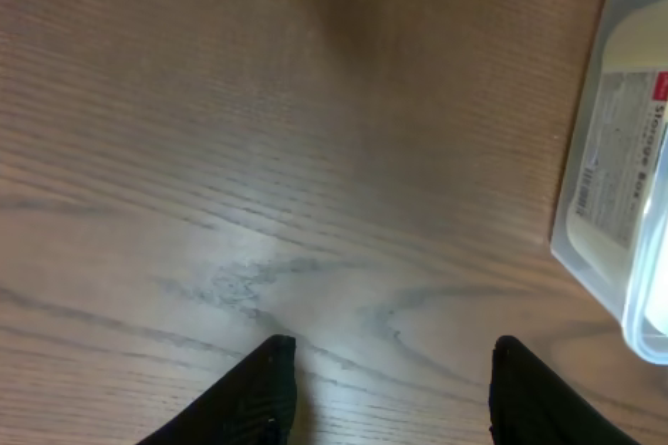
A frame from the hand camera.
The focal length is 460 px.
Required end-effector translation to the container at 658,140? Roughly is fine.
Right by 0.11 meters, up by 0.01 meters and forward by 0.10 meters.
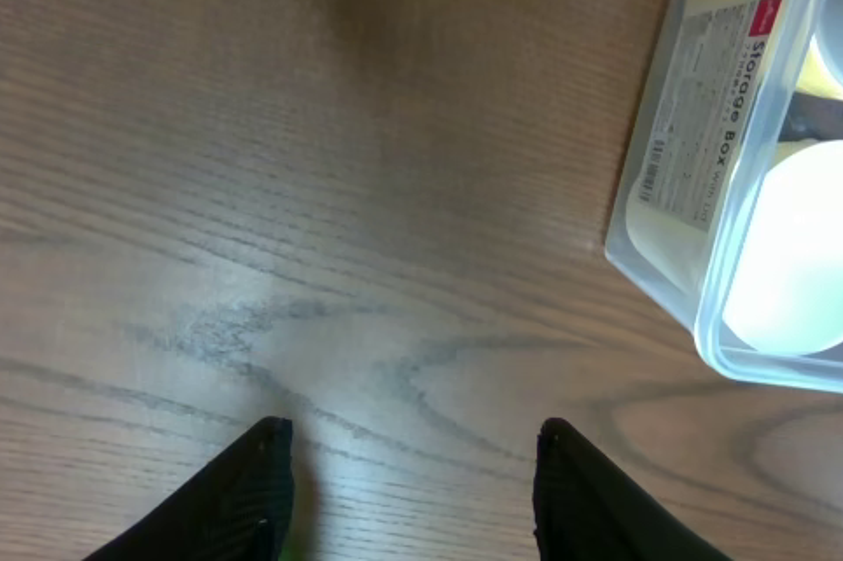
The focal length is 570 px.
Required end-effector translation to the container at 737,69? Roughly is fine.
Right by 0.11 meters, up by 0.04 meters and forward by 0.13 meters.
